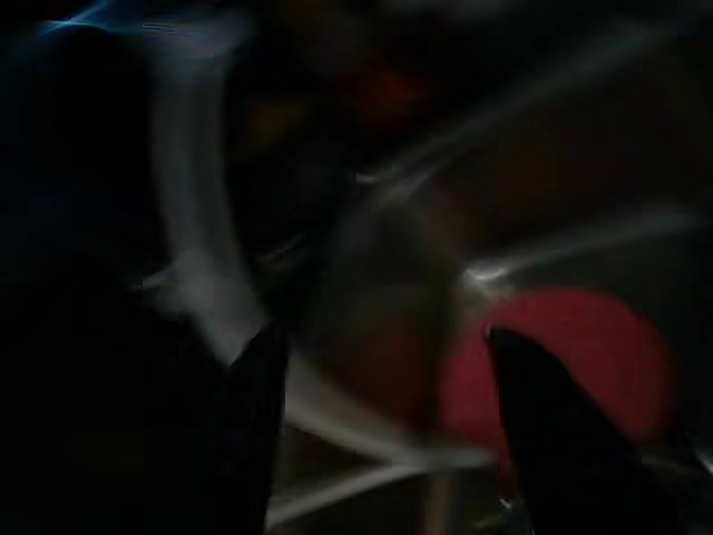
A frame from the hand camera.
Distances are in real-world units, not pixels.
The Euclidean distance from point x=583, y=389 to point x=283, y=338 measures 6.3 cm.
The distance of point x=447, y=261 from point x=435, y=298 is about 4.9 cm.
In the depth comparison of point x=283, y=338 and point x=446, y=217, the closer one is point x=283, y=338.
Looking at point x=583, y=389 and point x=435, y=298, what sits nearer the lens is point x=583, y=389.
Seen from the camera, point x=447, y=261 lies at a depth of 52.2 cm.
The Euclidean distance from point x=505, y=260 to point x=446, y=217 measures 8.5 cm.
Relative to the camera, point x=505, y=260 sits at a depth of 52.4 cm.
